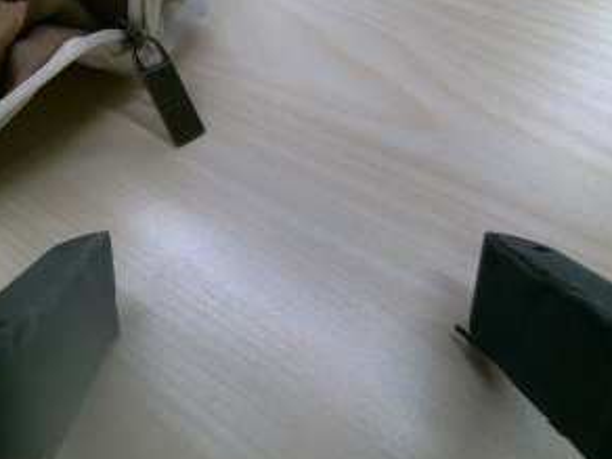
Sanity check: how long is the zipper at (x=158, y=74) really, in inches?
The physical length of the zipper at (x=158, y=74) comes to roughly 1.3 inches.
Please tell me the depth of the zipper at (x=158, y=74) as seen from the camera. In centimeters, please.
The zipper at (x=158, y=74) has a depth from the camera of 12.2 centimeters.
